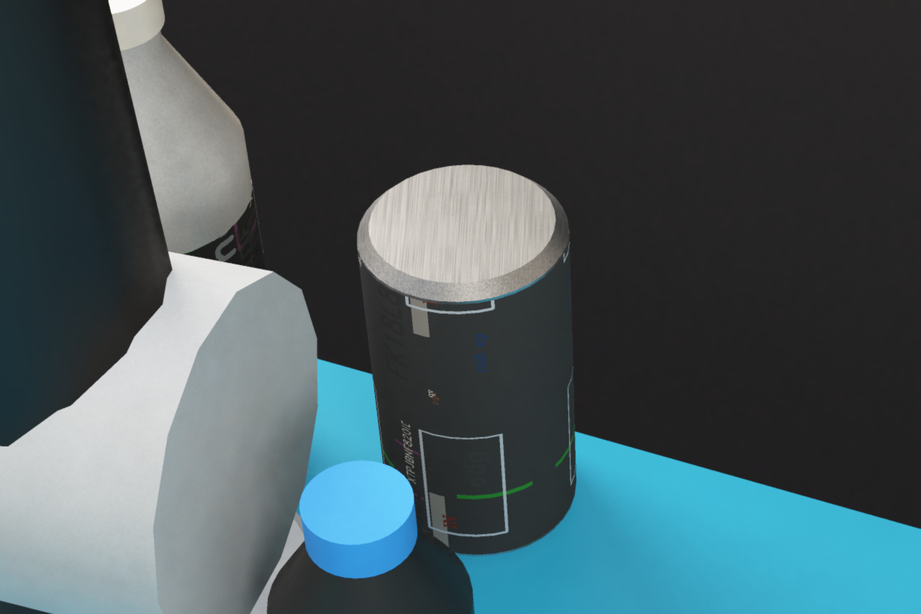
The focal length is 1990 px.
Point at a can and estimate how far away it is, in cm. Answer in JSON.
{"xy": [473, 352], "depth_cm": 60.8}
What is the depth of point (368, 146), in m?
1.17
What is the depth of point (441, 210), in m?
0.62
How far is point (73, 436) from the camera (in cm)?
50.7
